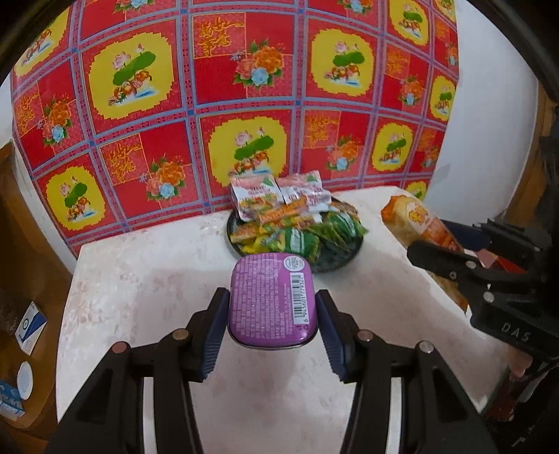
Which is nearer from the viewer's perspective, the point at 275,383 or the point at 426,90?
the point at 275,383

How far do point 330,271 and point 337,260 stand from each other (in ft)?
0.062

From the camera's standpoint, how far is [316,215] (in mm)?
284

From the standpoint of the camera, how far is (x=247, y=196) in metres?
0.269

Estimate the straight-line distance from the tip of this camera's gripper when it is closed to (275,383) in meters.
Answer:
0.087

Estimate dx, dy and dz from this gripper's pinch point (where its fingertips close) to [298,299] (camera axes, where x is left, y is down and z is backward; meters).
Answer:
(-0.015, -0.003, 0.022)

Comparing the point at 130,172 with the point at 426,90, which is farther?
the point at 426,90

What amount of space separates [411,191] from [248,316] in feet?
1.798

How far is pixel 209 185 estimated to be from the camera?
0.305 meters

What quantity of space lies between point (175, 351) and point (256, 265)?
0.069 meters

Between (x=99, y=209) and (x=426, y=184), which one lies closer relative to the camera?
(x=99, y=209)

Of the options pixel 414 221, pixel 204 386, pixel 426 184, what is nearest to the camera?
pixel 414 221

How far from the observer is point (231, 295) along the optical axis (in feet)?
0.367

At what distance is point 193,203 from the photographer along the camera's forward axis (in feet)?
1.038

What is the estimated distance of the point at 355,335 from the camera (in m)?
0.075

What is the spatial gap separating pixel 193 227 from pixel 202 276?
0.090 meters

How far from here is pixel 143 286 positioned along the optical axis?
21.5cm

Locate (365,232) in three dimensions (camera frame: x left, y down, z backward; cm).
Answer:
(-11.4, -0.7, -24.1)

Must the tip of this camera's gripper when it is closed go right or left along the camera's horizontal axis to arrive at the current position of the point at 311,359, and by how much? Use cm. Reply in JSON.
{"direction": "right", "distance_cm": 3.6}

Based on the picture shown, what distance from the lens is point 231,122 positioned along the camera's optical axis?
25.2 centimetres

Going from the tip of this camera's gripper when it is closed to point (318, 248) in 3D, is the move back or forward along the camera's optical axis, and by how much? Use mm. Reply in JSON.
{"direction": "forward", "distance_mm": 90}

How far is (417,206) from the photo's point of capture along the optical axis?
128 mm

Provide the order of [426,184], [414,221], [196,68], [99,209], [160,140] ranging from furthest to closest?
[426,184]
[99,209]
[160,140]
[196,68]
[414,221]

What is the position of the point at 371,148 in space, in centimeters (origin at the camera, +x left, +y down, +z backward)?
(-19.0, -16.7, -34.6)

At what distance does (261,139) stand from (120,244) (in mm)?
262

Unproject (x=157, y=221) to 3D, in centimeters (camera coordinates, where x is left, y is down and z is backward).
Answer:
(18.4, -2.7, -31.3)

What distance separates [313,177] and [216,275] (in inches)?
7.60
